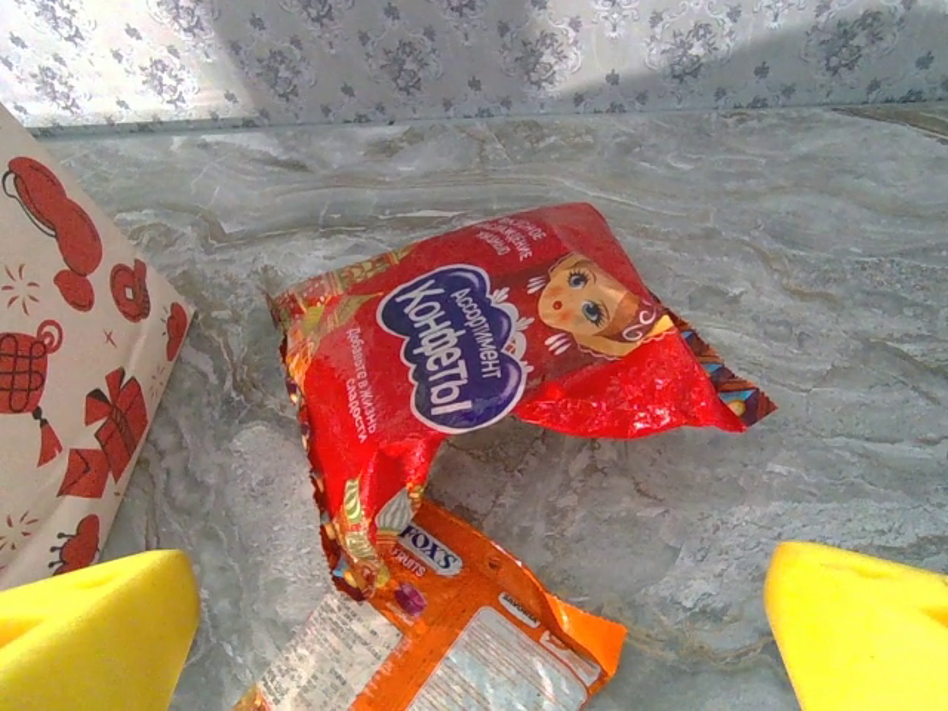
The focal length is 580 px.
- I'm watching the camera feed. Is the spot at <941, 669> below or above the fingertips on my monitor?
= below
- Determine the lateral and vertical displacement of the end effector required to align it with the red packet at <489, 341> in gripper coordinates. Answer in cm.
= 0.6 right; 3.4 down
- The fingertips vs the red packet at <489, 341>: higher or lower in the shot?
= lower
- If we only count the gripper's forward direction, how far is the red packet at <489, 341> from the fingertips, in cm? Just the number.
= 17.1
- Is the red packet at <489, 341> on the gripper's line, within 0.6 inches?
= no
